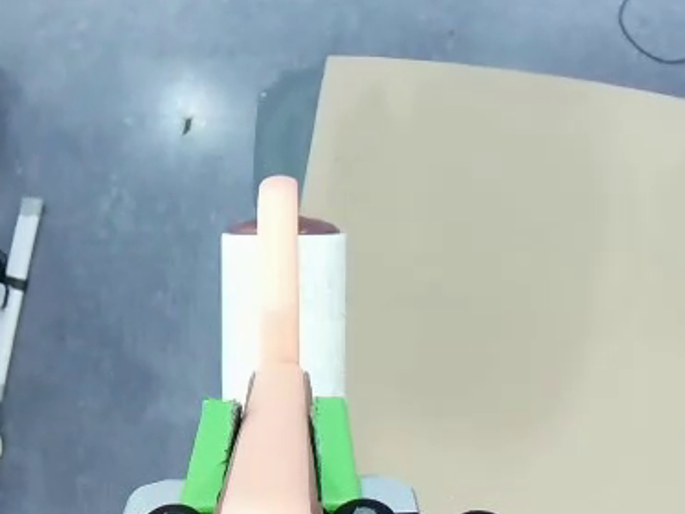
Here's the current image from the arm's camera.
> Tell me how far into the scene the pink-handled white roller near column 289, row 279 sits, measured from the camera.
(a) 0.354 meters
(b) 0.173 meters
b
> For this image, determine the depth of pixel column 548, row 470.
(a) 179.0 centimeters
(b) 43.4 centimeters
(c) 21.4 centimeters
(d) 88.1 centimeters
b
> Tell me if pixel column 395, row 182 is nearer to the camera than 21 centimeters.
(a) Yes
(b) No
b
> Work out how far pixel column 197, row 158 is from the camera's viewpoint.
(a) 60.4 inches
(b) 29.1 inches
a
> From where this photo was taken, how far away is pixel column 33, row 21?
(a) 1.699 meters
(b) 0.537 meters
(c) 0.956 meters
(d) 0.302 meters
a
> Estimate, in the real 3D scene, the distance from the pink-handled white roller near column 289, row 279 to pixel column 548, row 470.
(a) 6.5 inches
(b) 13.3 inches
b
